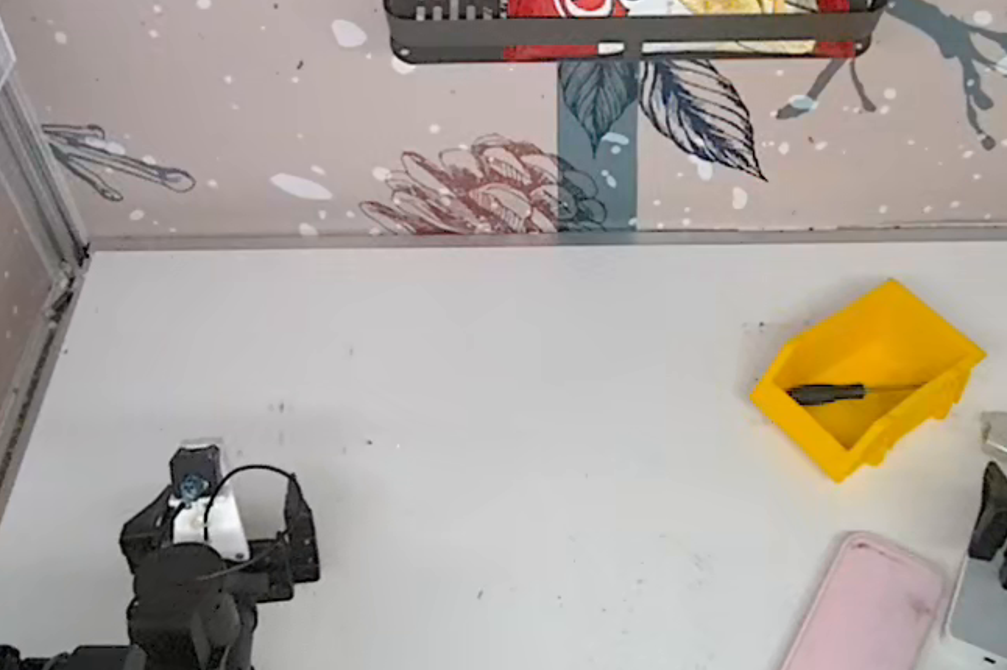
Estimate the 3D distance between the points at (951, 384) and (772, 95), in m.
0.344
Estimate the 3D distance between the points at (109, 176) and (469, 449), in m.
0.506
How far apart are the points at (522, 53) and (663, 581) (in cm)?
46.1
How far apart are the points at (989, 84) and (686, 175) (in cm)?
31.6
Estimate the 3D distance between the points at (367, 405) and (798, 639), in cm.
45.1
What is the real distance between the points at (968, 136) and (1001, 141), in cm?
3.4
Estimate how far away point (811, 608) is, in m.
0.930
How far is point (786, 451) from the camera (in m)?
1.054
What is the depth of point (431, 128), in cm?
118.0
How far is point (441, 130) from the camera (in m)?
1.180
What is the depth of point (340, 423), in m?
1.120
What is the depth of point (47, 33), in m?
1.076
